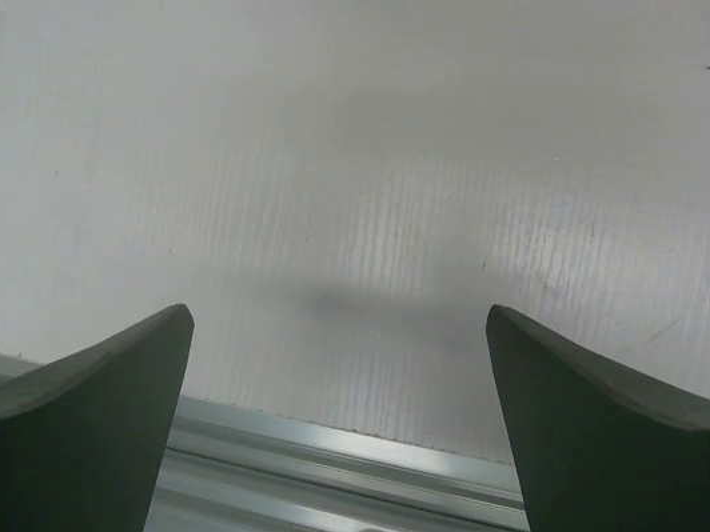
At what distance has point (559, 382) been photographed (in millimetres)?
103

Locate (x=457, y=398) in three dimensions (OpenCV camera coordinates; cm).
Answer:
(4.6, 5.9, 23.6)

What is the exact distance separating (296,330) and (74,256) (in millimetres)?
126

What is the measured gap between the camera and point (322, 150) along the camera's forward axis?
243 millimetres

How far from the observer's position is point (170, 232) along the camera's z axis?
0.258 m

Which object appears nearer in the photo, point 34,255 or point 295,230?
point 295,230

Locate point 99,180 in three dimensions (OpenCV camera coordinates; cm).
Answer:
(-13.2, -4.4, 26.4)

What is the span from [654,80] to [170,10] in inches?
8.92

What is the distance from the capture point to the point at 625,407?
0.081 meters

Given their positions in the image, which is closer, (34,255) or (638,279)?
(638,279)

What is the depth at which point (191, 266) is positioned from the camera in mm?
256

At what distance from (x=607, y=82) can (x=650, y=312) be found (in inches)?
3.91

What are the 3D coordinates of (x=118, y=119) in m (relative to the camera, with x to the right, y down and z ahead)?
(-0.122, -0.075, 0.261)

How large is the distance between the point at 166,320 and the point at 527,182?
165 mm

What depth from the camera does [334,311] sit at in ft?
0.801

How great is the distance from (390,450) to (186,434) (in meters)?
0.104

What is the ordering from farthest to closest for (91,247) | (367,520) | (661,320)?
(91,247)
(367,520)
(661,320)

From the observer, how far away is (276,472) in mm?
253

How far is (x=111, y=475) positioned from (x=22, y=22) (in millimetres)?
275

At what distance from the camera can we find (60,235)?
269 millimetres

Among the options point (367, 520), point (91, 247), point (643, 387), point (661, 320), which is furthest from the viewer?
point (91, 247)

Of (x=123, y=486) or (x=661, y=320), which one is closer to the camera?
(x=123, y=486)

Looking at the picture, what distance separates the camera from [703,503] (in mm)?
63
